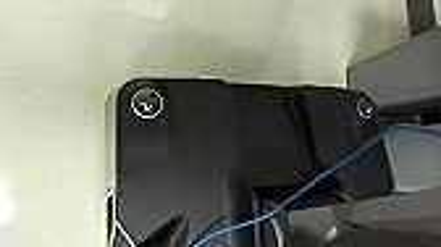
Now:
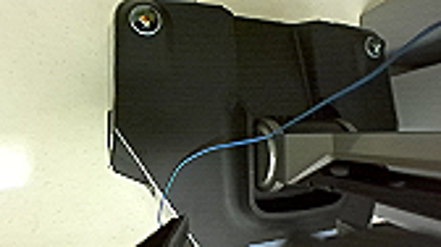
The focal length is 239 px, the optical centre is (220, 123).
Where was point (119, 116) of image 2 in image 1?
[120, 206]
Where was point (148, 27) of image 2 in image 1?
[150, 110]
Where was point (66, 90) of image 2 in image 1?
[61, 158]
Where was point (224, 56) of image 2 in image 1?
[225, 132]
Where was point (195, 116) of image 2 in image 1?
[199, 200]
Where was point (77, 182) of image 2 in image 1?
out of view
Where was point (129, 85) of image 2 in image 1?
[132, 172]
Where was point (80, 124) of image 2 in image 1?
[74, 193]
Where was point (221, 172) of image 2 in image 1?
out of view
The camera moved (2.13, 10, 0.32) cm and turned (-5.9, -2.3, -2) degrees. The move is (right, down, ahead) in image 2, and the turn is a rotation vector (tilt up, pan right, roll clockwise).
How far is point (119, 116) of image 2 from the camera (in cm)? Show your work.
In image 1: (120, 206)
Lens distortion: small
With the camera's turn undone = (120, 206) rotated by (5.9, 2.3, 2) degrees = (131, 175)
Parallax in y = 175 - 116 = 59 px
Pixels from centre = 175 - 123 = 52 px
Depth = (focal length * move down - pixels from centre * move ahead) / parallax = (239 * 10 - 52 * 0.32) / 59 = (2390 - 16.64) / 59 = 2373.36 / 59 = 40.2 cm
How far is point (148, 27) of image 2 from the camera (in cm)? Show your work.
In image 1: (150, 110)
Lens distortion: small
With the camera's turn undone = (150, 110) rotated by (5.9, 2.3, 2) degrees = (160, 83)
Parallax in y = 83 - 27 = 56 px
Pixels from centre = 83 - 123 = -40 px
Depth = (focal length * move down - pixels from centre * move ahead) / parallax = (239 * 10 - (-40) * 0.32) / 56 = (2390 - (-12.8)) / 56 = 2402.8 / 56 = 42.9 cm
